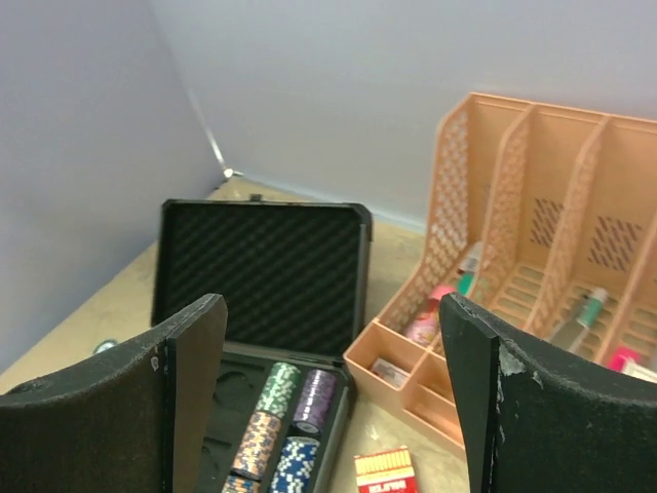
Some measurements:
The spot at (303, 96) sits seven hundred seventy-three millimetres from the camera.
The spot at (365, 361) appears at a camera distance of five hundred eighty-eight millimetres.
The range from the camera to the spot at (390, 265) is seven hundred fifty-six millimetres.
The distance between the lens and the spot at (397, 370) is five hundred ninety-two millimetres.
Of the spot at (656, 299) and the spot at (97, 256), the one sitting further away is the spot at (97, 256).
